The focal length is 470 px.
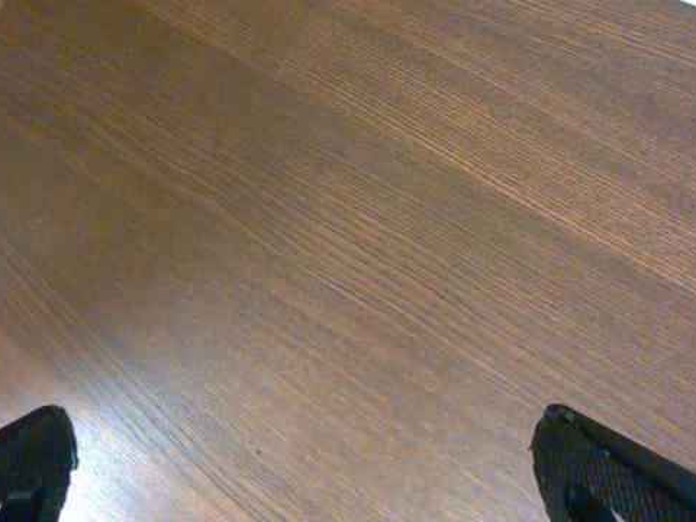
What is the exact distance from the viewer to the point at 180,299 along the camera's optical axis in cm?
33.2

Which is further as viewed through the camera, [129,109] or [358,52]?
[129,109]

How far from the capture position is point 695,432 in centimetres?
28.1

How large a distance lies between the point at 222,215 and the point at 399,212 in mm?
124

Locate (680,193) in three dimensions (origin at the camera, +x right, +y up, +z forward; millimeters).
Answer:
(194, 40, 290)

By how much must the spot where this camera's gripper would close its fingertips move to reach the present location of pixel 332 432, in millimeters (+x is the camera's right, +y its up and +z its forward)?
(-2, -79, 215)

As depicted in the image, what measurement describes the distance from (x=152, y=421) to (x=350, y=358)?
5.99 inches

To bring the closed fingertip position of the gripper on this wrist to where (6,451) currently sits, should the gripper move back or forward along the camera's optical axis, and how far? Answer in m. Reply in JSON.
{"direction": "back", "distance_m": 0.024}

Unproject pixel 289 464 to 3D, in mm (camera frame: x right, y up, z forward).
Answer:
(-40, -137, 312)

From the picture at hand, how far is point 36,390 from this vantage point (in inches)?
13.57

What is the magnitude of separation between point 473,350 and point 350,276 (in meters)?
0.090

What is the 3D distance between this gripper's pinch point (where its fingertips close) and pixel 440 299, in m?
0.221

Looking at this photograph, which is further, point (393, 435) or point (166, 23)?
point (166, 23)

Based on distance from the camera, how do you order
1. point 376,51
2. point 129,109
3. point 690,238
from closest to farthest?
point 690,238 < point 376,51 < point 129,109

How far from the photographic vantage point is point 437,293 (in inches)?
12.05

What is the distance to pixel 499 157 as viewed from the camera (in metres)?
0.306

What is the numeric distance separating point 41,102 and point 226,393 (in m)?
0.278

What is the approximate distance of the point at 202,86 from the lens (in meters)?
0.340

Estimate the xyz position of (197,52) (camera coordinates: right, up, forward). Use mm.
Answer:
(-112, 156, 343)

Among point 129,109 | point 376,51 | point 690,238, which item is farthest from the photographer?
point 129,109

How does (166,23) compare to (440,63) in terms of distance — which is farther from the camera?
(166,23)

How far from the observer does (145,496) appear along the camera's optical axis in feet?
1.070

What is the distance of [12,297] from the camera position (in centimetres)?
35.3

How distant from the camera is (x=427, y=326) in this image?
306 mm

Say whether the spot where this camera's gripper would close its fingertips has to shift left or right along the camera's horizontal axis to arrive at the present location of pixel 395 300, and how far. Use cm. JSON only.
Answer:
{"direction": "right", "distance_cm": 3.9}

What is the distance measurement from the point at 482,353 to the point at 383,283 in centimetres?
7.5

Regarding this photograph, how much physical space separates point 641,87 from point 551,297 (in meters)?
0.138
